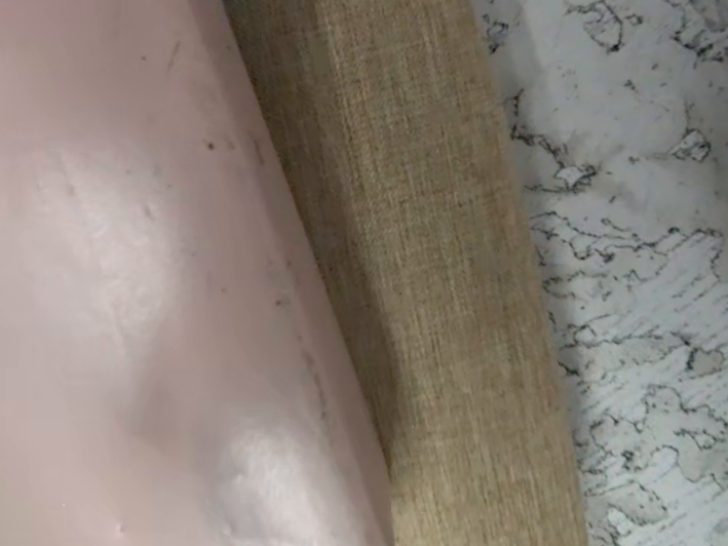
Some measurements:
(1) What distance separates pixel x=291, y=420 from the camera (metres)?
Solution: About 0.111m.
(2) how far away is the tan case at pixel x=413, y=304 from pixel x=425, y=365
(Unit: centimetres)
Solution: About 1.2cm.
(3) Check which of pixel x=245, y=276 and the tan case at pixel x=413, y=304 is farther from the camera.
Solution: The tan case at pixel x=413, y=304.
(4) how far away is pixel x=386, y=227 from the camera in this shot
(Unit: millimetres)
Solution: About 132mm.
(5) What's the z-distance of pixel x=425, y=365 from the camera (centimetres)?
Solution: About 14.0cm.
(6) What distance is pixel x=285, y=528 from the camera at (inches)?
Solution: About 4.5in.
